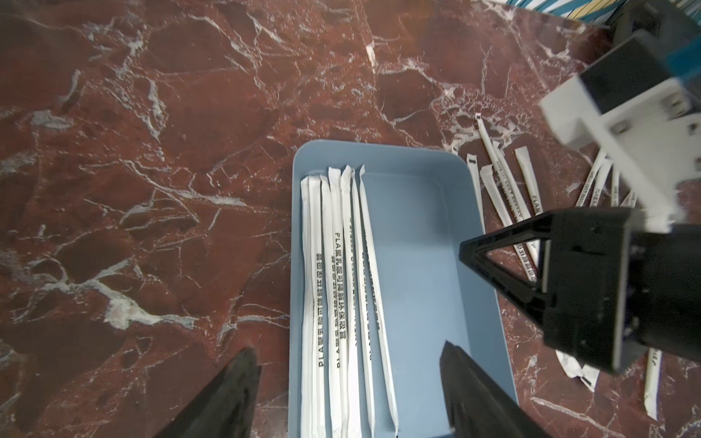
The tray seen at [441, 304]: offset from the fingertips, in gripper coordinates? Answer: right by 9.3 centimeters; down by 9.9 centimeters; forward by 12.3 centimeters
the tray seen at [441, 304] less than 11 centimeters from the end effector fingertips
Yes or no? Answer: no
